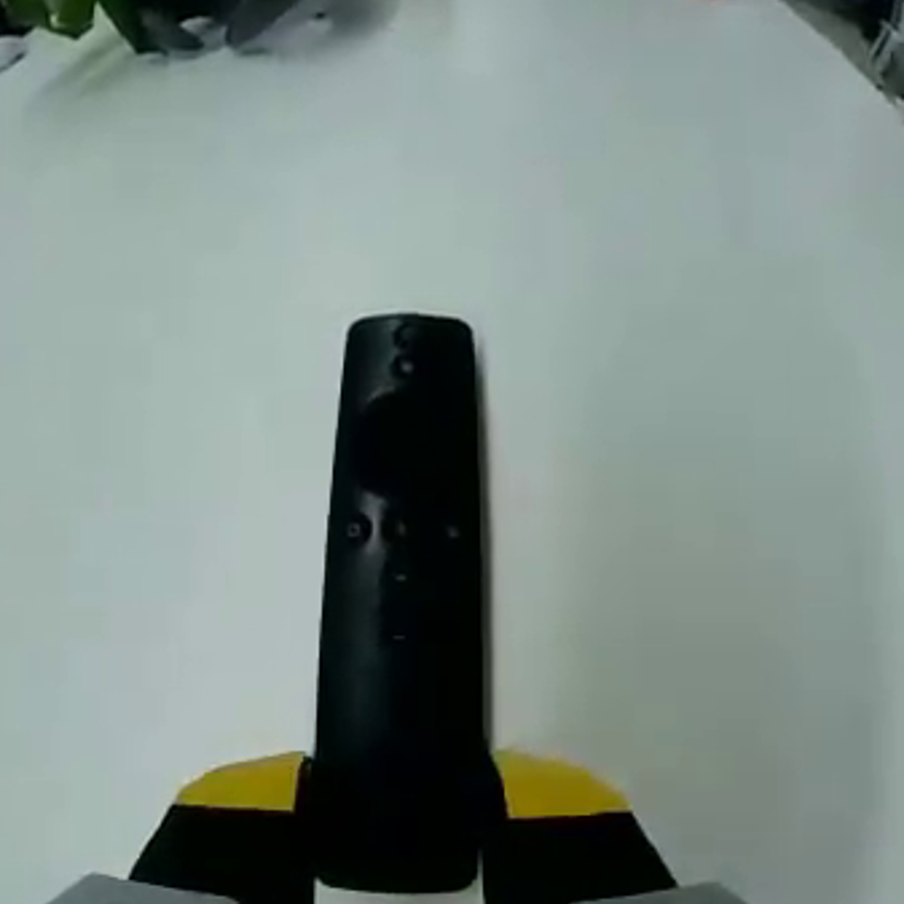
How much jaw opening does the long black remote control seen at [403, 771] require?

It measures about 36 mm.

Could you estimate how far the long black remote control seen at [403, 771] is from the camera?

I'd say 104 mm.

